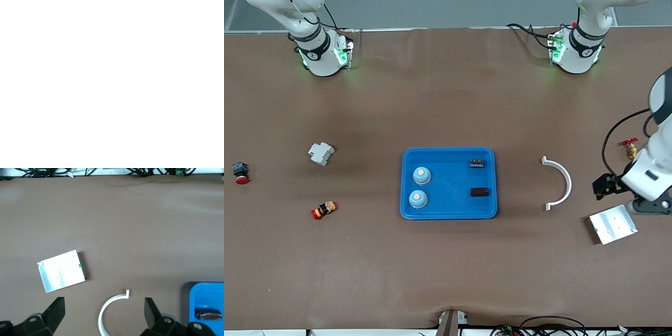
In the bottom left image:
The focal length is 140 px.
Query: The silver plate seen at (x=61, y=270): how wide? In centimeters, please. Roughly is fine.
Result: approximately 13cm
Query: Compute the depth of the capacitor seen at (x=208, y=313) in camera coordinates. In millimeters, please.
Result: approximately 389mm
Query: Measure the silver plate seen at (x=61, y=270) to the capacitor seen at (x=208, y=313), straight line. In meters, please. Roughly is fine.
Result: approximately 0.45m
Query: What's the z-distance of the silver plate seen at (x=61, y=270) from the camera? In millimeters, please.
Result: approximately 412mm
